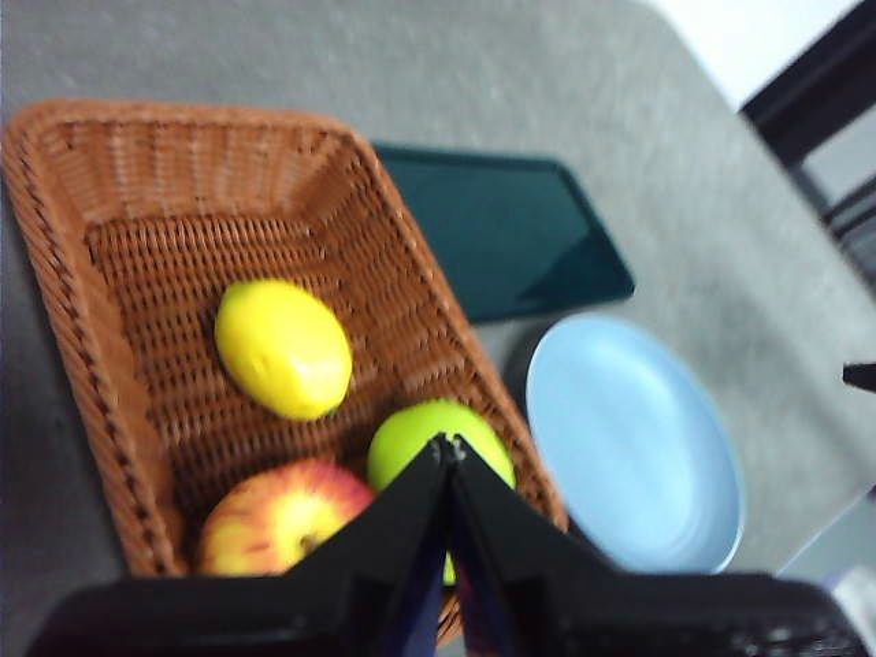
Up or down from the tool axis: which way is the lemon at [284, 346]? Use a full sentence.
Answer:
To aim directly at the lemon at [284, 346], the end effector must shift, in its own frame, down.
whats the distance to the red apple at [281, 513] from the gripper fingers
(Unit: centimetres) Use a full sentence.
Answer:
The red apple at [281, 513] sits 12.9 centimetres from the gripper's fingertips.
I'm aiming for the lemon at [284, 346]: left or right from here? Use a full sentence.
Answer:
To line up with the lemon at [284, 346], the gripper must shift left.
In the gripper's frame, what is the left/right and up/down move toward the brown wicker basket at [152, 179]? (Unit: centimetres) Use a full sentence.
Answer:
To line the gripper up with the brown wicker basket at [152, 179] in its own frame, it should move 16.1 centimetres to the left and 2.9 centimetres up.
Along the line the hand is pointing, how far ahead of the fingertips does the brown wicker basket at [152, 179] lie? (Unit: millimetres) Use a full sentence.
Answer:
Projected onto the approach axis, the distance from the fingertips to the brown wicker basket at [152, 179] comes to 233 millimetres.
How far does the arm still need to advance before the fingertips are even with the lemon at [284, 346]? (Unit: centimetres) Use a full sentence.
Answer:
Along where the gripper points, the separation between its tips and the lemon at [284, 346] is 15.3 centimetres.
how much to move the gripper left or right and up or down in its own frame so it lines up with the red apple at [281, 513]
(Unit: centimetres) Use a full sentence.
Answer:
Aligning the claw with the red apple at [281, 513] in the gripper's own frame takes 6.3 centimetres to the left and 7.7 centimetres down.
